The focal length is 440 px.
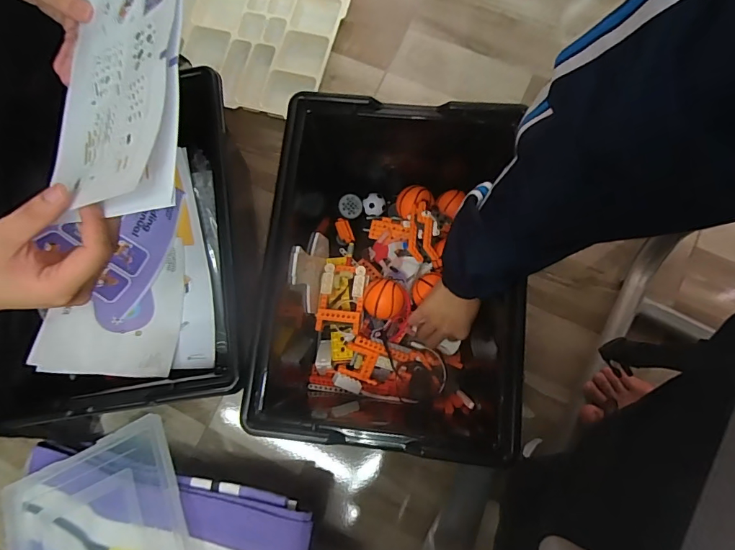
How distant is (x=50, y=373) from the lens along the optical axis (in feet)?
1.799

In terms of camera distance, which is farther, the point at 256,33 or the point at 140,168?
the point at 256,33

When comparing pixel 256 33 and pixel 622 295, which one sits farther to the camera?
pixel 256 33

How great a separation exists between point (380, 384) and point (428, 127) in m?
0.374

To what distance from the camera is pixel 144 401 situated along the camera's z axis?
0.505 m

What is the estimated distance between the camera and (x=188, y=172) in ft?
1.878

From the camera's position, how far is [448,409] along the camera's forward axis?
0.604 meters

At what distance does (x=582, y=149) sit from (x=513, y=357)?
25.1 cm

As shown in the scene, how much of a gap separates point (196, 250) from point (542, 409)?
1.847 feet

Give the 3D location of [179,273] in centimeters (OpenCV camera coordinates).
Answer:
(-26.6, -0.2, 62.1)

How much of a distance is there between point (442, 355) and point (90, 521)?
54.2 cm

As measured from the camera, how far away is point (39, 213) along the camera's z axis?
313 mm

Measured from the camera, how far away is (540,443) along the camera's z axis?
66.0 cm

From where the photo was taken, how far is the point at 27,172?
61.9cm

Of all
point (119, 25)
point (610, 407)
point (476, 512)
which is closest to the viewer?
point (119, 25)

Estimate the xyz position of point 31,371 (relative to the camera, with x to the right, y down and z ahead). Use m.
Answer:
(-0.413, 0.118, 0.540)

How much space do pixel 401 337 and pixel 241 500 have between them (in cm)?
31.4

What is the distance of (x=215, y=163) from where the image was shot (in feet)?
1.954

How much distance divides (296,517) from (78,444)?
0.352 m

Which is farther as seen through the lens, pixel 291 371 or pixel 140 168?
pixel 291 371

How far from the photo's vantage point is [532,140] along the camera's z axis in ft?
1.179

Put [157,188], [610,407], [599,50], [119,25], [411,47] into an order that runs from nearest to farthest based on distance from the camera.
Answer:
[599,50]
[157,188]
[119,25]
[610,407]
[411,47]

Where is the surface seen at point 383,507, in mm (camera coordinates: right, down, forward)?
(25, 358, 675)
